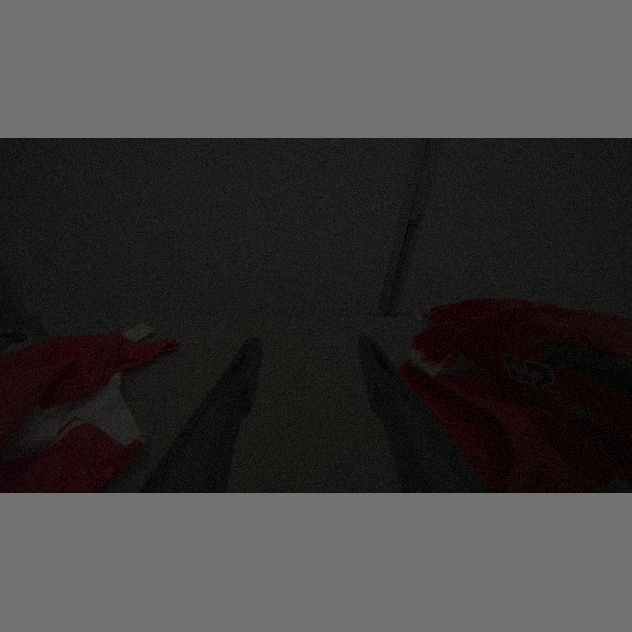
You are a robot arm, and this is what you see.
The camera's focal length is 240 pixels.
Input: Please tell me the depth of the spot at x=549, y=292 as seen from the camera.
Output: 75.0 cm
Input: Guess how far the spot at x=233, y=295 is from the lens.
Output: 64.3 cm
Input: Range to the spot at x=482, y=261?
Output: 67.9 cm
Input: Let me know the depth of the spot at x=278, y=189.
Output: 53.1 cm
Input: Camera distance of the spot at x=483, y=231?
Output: 63.5 cm
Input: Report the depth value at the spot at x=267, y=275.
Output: 62.7 cm
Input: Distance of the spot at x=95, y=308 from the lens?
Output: 61.4 cm
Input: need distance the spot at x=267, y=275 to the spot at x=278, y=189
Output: 20.1 cm
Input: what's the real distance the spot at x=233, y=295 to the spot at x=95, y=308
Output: 36.5 cm
